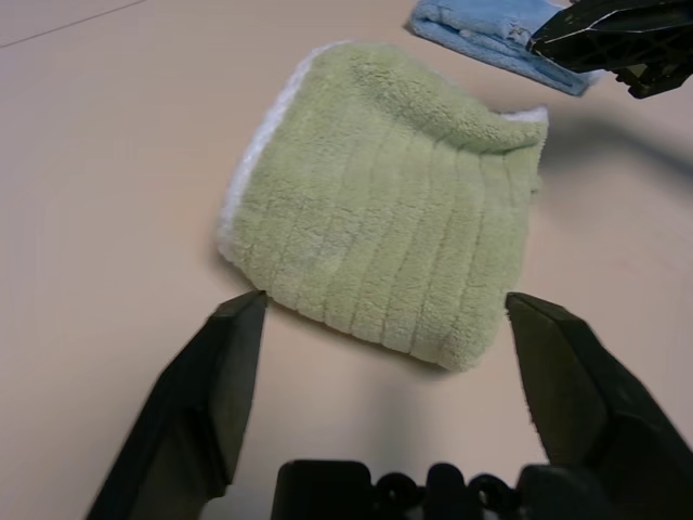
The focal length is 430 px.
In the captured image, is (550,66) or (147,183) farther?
(550,66)

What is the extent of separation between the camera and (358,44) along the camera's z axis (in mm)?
196

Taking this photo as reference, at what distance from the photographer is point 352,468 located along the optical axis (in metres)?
0.072

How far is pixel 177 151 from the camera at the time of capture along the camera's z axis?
246 millimetres

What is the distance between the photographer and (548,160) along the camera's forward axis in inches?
11.88

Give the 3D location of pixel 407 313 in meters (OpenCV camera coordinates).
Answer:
(0.024, 0.021, 0.176)

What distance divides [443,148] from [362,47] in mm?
61

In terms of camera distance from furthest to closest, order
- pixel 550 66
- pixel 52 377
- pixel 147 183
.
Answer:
pixel 550 66
pixel 147 183
pixel 52 377

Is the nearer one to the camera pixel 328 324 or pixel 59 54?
pixel 328 324

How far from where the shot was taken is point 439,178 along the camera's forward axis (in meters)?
0.197

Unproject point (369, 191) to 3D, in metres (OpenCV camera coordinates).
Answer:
(0.009, -0.031, 0.185)

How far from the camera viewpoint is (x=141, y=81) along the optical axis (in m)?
0.283

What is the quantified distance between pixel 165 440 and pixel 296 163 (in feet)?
0.435

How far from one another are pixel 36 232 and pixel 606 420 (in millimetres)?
231

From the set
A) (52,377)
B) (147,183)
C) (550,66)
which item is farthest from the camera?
(550,66)

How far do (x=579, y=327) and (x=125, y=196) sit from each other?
0.213 m

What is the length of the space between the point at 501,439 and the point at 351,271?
9.2 cm

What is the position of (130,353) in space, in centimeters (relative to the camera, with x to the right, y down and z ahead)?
(-8.7, 3.6, 16.8)

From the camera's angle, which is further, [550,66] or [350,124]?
[550,66]

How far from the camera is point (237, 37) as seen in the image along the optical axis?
1.120 feet

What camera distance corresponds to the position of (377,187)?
0.187 meters

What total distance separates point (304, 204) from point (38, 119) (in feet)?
0.609

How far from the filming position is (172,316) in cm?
18.1
